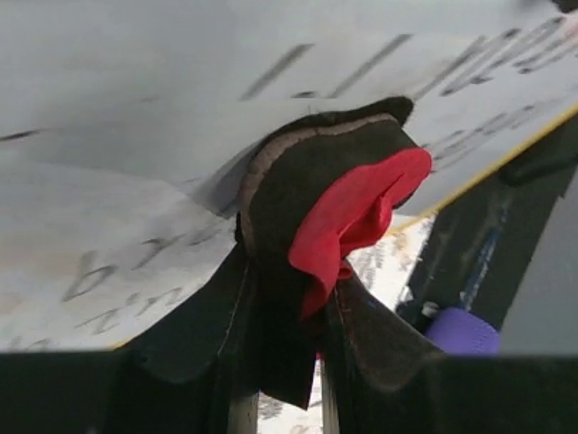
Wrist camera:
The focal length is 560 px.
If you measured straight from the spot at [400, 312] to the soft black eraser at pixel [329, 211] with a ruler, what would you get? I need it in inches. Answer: 10.9
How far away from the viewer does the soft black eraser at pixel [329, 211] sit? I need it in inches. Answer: 3.9
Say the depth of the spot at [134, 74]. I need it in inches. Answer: 2.5
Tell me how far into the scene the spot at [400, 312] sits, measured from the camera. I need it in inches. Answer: 14.2
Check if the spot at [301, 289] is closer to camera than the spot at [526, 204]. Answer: yes
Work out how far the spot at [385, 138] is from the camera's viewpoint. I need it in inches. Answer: 4.1
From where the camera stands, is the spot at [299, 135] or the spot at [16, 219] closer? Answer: spot at [16, 219]
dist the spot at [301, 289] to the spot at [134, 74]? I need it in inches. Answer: 2.3
